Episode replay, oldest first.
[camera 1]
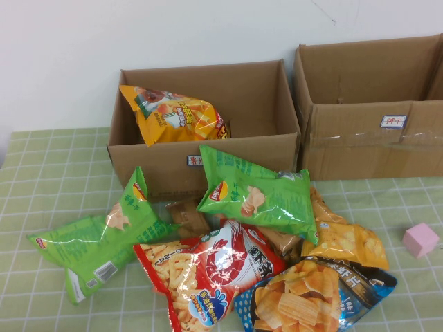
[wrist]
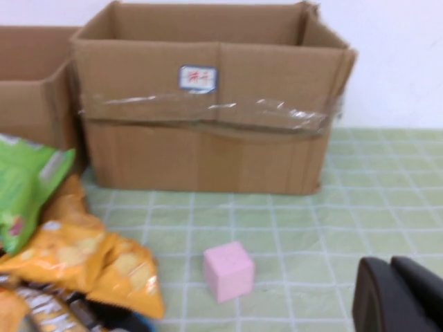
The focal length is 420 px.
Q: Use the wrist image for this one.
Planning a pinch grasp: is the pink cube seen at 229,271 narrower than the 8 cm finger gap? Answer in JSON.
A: {"answer": true}
